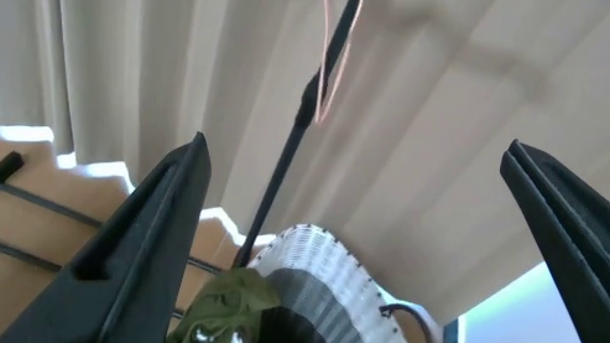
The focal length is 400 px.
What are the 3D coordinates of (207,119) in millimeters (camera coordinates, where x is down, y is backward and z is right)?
(-134, -1044, -248)

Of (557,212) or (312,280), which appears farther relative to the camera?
(312,280)

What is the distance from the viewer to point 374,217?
1.19 meters

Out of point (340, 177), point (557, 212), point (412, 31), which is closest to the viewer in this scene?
point (557, 212)

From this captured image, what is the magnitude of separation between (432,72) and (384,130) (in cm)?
18.1

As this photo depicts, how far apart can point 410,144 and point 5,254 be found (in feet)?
3.41

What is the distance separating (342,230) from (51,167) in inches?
34.72

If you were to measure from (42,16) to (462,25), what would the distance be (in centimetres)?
91.4

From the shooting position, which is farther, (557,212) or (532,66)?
(532,66)

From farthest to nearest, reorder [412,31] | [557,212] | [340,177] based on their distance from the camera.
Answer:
1. [340,177]
2. [412,31]
3. [557,212]

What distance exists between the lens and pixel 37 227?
3.611 ft

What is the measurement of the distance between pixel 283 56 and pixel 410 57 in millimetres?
270

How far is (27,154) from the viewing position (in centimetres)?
122.3

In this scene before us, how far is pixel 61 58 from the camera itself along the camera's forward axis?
992 millimetres

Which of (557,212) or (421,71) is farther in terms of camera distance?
(421,71)

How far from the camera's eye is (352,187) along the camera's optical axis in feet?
3.66

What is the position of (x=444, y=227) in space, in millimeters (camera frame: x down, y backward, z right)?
(169, -1204, 425)

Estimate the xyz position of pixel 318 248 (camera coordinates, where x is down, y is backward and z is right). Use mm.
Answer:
(172, -909, 31)

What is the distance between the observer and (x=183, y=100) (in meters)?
1.03

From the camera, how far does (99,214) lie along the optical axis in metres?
1.18

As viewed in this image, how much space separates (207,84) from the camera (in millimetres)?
975

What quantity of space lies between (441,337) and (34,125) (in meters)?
1.40

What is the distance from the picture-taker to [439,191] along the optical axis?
1.09 metres
